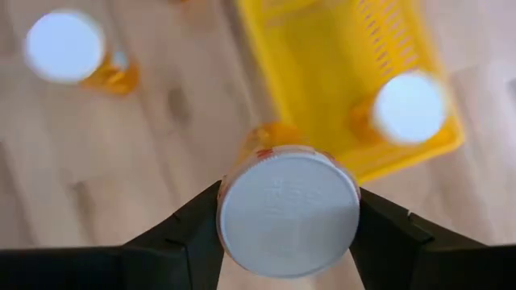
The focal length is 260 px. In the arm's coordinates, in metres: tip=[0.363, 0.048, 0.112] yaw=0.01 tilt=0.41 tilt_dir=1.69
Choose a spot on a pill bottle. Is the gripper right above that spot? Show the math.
Pill bottle: pixel (288, 211)
Spot straight below the gripper: (288, 190)
Gap right in the image ≈ -0.001 m
Gap up in the image ≈ -0.003 m
Image right, in the arm's axes = (cos(yaw), sin(yaw)) = (cos(0.01), sin(0.01)) = (1.000, 0.010)
Image up, in the arm's axes = (-sin(yaw), cos(yaw)) = (-0.010, 1.000)
Move = gap right × image right + gap up × image up = -0.001 × (1.000, 0.010) + (-0.003) × (-0.010, 1.000) = (-0.001, -0.003) m
New position = tip + move = (0.363, 0.048) + (-0.001, -0.003) = (0.362, 0.045) m
Distance to move = √((-0.001)² + (-0.003)²) = 0.003 m
Lined up (within 0.02 m)? 0.003 < 0.02, so yes
